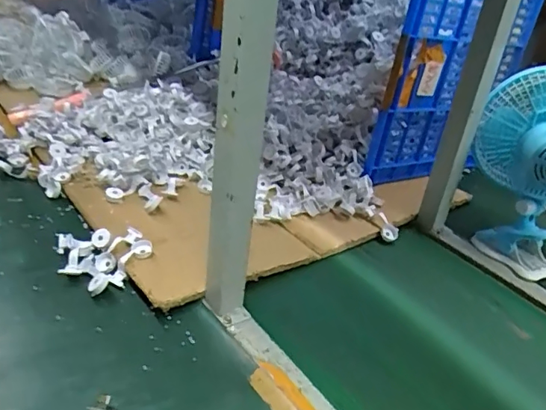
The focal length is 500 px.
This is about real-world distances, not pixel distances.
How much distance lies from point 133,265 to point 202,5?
0.82 metres

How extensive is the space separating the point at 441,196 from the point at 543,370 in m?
0.32

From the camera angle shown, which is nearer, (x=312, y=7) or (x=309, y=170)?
(x=309, y=170)

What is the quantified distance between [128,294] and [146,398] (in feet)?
0.58

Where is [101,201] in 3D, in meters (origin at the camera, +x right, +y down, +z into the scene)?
(-0.276, -0.005, 0.818)

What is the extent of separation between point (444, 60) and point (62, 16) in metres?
0.88

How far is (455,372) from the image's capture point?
2.242 ft

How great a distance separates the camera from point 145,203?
821 millimetres

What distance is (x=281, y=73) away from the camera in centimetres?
119.0

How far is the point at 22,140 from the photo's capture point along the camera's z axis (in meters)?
0.94

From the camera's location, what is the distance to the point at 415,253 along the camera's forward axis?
820 mm

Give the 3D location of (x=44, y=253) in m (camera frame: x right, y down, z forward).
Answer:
(-0.325, 0.069, 0.724)

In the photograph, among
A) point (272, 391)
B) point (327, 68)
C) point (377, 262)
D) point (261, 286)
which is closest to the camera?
point (272, 391)

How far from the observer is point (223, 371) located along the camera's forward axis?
1.878ft

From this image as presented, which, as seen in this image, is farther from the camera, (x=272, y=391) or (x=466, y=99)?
(x=466, y=99)

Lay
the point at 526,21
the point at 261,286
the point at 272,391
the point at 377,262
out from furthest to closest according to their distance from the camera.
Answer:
the point at 526,21
the point at 377,262
the point at 261,286
the point at 272,391

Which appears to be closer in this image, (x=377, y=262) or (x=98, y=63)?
(x=377, y=262)

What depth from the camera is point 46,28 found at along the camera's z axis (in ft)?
3.85

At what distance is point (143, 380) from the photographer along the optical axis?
559 millimetres

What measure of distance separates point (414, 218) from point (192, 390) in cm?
52.0

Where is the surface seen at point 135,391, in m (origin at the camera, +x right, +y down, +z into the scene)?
(-0.148, 0.201, 0.546)

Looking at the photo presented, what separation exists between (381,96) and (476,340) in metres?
0.45

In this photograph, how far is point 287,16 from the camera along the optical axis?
128.0 centimetres
